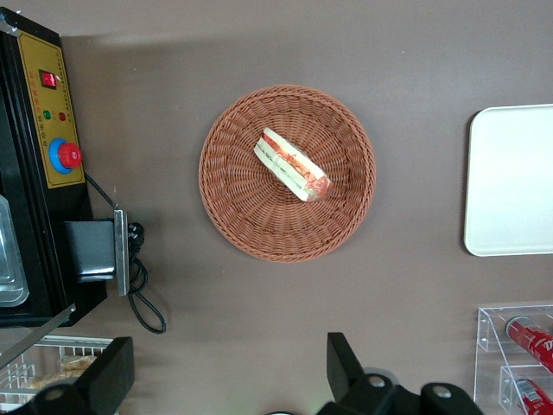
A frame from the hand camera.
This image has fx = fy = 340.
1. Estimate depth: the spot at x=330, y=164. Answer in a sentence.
The spot at x=330, y=164 appears at a camera distance of 0.587m.
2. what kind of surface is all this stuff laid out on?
it's a plain, smooth grey surface, like a tabletop.
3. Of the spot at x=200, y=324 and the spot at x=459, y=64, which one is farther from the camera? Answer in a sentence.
Of the spot at x=459, y=64 and the spot at x=200, y=324, the one sitting further away is the spot at x=200, y=324.
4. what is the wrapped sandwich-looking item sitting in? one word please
basket
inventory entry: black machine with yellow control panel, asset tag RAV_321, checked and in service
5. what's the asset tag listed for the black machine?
the asset tag for the black machine is RAV_321.
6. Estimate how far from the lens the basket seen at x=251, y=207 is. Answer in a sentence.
Measured from the camera, the basket seen at x=251, y=207 is 0.608m away.
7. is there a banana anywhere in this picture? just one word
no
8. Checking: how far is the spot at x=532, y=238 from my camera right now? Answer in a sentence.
The spot at x=532, y=238 lies at roughly 0.607m from the camera.
